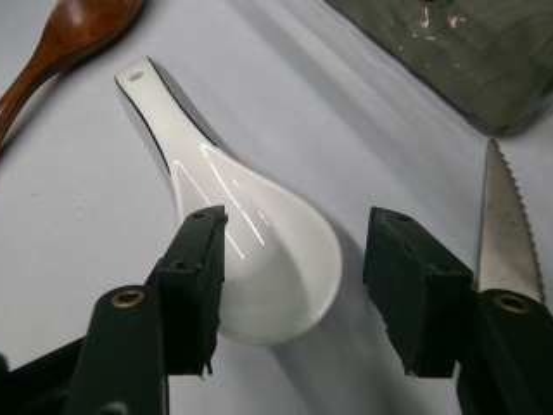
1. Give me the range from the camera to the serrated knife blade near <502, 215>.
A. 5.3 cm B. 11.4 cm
B. 11.4 cm
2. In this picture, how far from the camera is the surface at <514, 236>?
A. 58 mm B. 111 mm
B. 111 mm
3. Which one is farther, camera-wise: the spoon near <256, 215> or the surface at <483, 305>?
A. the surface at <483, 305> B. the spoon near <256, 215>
B. the spoon near <256, 215>
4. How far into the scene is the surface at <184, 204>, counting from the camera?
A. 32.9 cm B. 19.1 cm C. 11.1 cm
C. 11.1 cm
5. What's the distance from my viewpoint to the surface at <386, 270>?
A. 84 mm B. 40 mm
A. 84 mm
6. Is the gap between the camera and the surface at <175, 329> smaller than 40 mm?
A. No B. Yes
A. No
